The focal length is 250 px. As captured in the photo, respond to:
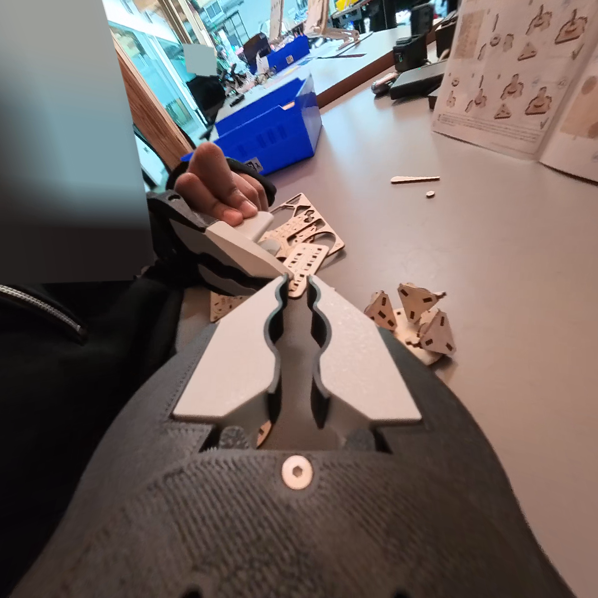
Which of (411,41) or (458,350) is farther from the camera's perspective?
(411,41)

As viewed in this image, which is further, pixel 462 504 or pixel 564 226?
pixel 564 226

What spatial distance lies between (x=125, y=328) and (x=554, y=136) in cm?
45.7

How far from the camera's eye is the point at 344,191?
0.37 metres

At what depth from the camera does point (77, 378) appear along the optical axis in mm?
213

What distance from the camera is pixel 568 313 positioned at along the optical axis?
0.16 meters

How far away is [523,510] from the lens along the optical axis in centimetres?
11.7

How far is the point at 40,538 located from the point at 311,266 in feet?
0.82

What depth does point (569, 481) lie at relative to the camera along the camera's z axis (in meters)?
0.12

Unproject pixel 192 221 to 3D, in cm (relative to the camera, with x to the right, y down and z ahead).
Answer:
(-7.0, -5.1, 16.5)

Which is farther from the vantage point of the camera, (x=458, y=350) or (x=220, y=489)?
(x=458, y=350)

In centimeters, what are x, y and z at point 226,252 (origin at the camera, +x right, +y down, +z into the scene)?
(-4.7, -3.0, 16.4)

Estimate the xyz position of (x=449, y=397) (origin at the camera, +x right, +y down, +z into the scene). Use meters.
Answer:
(0.041, 0.027, 0.069)

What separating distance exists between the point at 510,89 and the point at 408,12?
3.75 meters

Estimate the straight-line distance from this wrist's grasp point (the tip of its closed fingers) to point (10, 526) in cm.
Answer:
23.4

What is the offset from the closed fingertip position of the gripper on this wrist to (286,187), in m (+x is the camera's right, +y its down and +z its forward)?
(-0.024, -0.195, 0.318)

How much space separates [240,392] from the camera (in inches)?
2.74

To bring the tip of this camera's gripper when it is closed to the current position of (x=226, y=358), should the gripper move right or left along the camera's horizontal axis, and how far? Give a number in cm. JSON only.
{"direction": "left", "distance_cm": 2.3}

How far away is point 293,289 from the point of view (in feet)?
0.51

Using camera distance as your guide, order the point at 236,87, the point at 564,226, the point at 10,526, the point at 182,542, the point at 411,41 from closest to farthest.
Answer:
the point at 182,542 < the point at 10,526 < the point at 564,226 < the point at 411,41 < the point at 236,87

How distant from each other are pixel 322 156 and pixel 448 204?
0.31 metres

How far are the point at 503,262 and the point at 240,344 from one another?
0.22m

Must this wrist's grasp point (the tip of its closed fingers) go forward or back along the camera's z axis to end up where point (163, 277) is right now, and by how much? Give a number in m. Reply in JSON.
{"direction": "forward", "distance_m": 0.199}

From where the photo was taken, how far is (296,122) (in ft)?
1.51

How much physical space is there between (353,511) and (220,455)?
2.8 cm

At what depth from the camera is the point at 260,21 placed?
445.0 centimetres

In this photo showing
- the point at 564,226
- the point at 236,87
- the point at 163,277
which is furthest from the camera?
the point at 236,87
